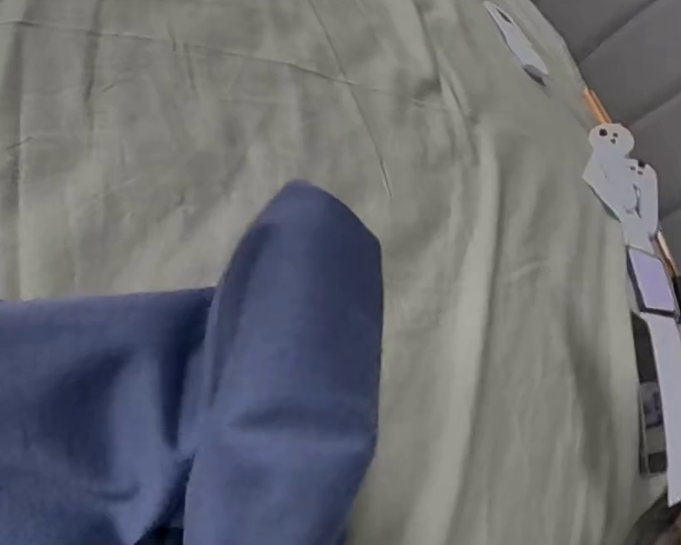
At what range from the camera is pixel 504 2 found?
0.728 m

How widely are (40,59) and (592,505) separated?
1.456ft

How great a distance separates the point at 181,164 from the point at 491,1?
0.689 m

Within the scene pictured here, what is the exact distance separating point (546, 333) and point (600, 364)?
0.094 m

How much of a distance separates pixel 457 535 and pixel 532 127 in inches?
16.79

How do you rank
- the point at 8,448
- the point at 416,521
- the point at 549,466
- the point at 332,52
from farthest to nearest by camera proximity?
the point at 332,52
the point at 549,466
the point at 416,521
the point at 8,448

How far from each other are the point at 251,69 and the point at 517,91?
14.80 inches

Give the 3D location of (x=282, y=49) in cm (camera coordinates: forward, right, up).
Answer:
(28.7, -3.0, 14.4)

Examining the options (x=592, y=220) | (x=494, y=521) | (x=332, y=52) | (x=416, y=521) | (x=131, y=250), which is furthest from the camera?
(x=592, y=220)

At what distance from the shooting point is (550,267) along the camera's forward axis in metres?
0.377

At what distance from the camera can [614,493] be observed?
1.082ft

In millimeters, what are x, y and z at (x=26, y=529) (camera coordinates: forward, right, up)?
(96, -83, -70)

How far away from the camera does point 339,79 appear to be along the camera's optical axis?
1.008 feet

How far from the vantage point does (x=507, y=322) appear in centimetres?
30.3

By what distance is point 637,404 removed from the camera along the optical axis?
1.328 feet

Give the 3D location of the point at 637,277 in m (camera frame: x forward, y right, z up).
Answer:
(0.523, 0.367, 0.003)

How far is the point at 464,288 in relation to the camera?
0.943ft

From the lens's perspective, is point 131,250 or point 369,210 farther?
point 369,210

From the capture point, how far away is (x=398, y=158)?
1.003 feet

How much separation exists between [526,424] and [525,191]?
0.683ft

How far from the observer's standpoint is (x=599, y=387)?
362mm

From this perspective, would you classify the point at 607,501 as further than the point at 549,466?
Yes

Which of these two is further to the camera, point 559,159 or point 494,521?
point 559,159
